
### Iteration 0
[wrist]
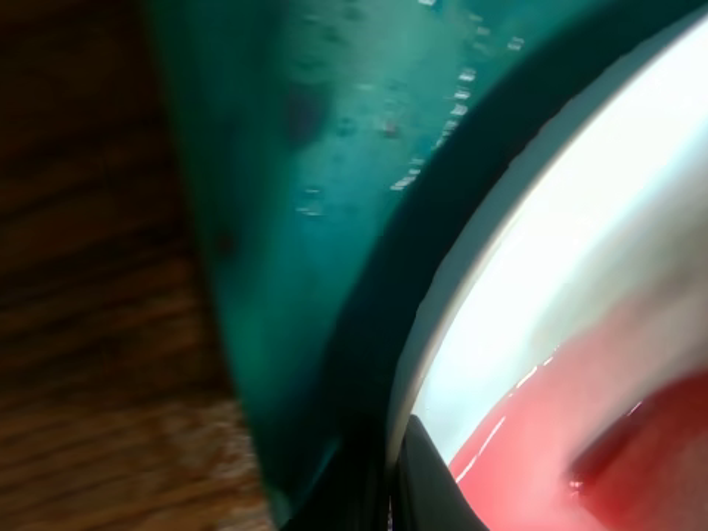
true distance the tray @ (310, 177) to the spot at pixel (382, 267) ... 0.021 m
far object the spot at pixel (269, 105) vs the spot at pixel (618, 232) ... The spot at pixel (618, 232)

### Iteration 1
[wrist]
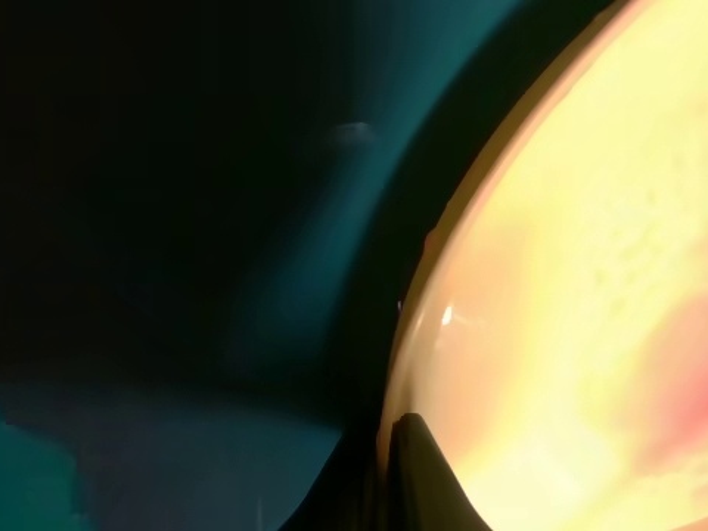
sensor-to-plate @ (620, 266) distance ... 0.088 m
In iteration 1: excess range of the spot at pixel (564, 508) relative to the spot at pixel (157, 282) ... 0.036 m
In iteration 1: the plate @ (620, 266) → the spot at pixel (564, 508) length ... 0.066 m
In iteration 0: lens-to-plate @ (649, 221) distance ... 0.094 m
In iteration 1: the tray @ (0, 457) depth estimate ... 0.088 m
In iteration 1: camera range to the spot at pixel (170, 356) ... 0.085 m
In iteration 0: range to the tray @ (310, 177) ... 0.076 m
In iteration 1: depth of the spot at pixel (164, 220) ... 0.075 m
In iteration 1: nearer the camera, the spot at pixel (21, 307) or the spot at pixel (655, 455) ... The spot at pixel (21, 307)
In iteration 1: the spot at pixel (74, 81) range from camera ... 0.064 m
